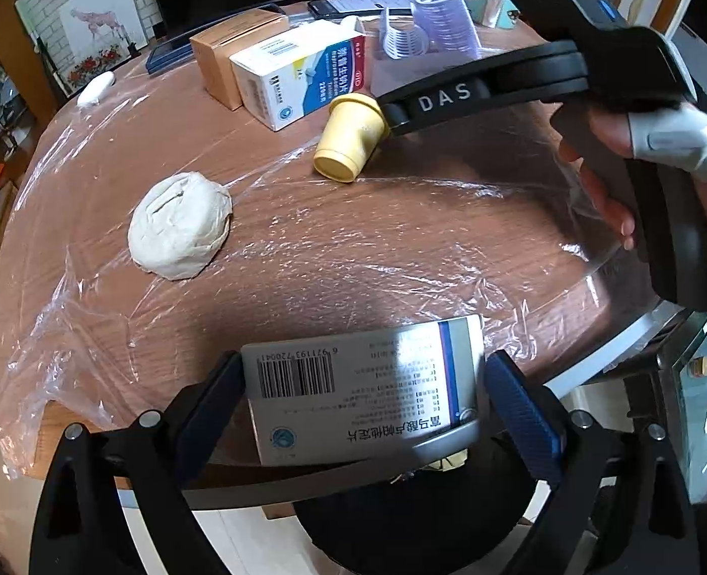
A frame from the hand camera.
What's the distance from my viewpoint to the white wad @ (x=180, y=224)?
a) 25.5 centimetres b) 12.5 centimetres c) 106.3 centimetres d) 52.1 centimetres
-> b)
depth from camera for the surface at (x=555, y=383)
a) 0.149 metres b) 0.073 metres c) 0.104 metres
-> c)
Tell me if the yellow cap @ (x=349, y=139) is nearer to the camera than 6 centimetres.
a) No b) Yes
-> a)
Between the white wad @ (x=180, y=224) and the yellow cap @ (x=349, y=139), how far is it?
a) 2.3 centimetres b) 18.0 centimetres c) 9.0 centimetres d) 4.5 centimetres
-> c)
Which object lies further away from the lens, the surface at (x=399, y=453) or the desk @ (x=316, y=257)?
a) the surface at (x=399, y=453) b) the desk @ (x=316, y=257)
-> b)
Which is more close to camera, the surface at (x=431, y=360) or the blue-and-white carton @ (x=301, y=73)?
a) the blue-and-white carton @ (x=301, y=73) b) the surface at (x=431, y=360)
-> b)
